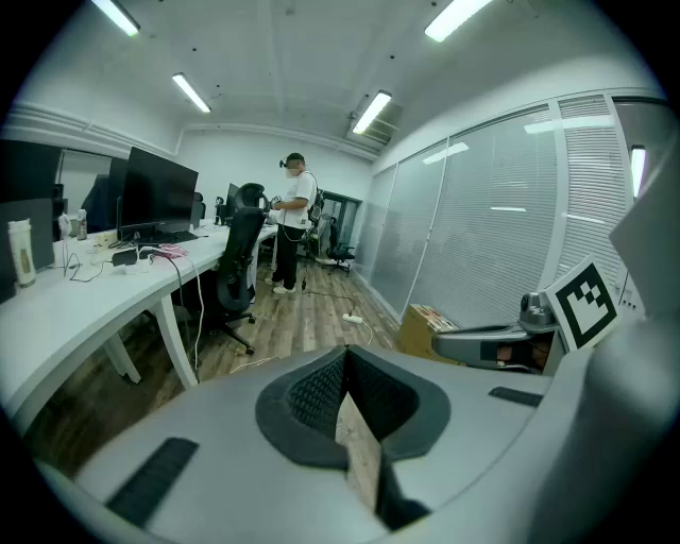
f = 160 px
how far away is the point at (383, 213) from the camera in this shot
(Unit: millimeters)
2732 millimeters
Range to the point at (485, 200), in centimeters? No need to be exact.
102 centimeters
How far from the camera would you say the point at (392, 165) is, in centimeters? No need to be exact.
253 centimeters
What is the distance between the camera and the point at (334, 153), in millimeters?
3177 millimeters
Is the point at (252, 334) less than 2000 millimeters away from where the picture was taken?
yep
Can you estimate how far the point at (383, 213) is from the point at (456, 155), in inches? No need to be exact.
61 inches
